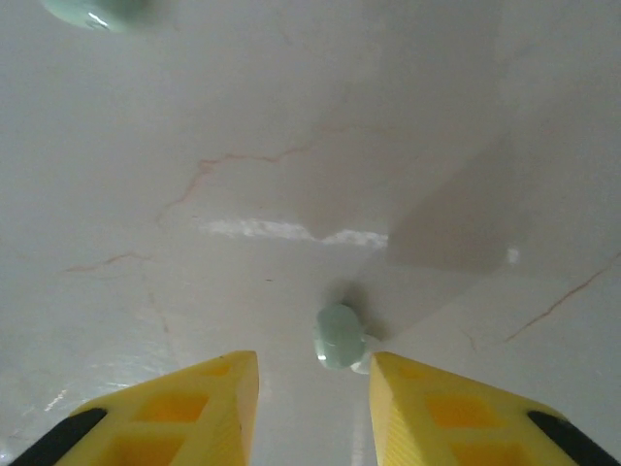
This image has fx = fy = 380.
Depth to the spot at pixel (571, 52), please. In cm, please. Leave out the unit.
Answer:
7.5
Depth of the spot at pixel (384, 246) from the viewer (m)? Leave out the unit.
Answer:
0.107
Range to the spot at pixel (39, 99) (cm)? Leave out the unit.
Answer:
11.1
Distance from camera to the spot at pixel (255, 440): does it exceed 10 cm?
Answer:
yes
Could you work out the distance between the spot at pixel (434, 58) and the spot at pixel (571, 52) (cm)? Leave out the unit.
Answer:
2.6
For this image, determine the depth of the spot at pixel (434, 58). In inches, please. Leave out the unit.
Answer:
3.2
